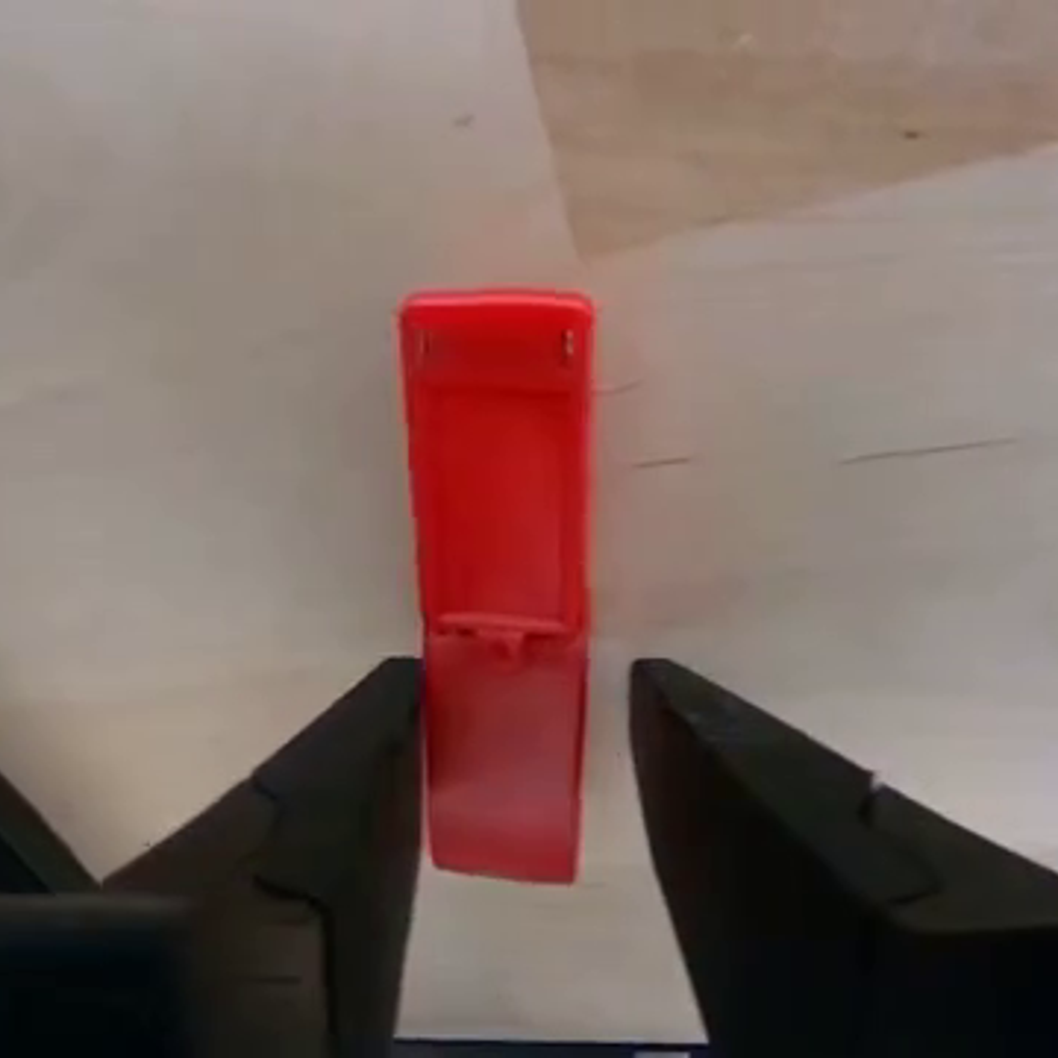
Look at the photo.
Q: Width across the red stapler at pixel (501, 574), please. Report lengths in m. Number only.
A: 0.017
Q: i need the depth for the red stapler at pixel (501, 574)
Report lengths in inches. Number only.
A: 3.8
